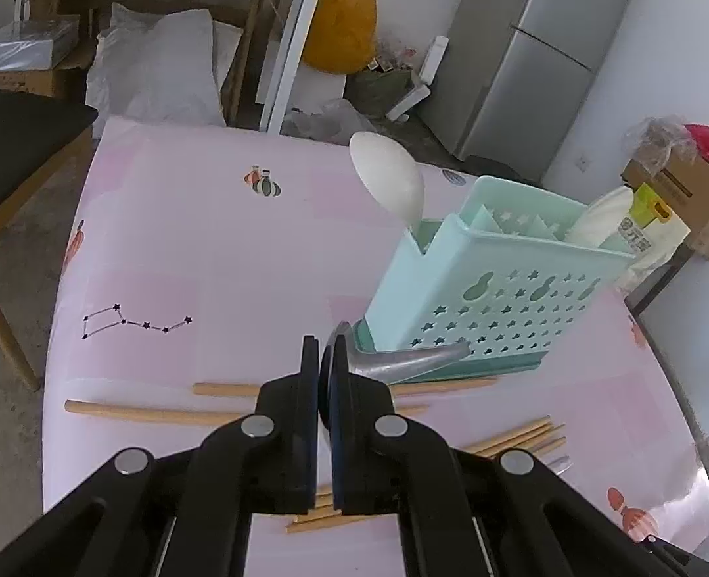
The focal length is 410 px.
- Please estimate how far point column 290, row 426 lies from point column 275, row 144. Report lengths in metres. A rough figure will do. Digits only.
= 0.46
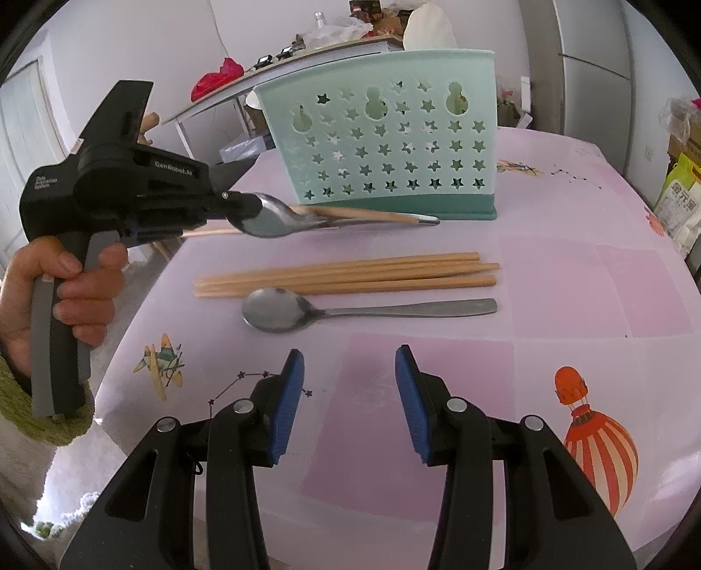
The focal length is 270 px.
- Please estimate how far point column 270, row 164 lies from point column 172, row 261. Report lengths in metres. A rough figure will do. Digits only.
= 0.27
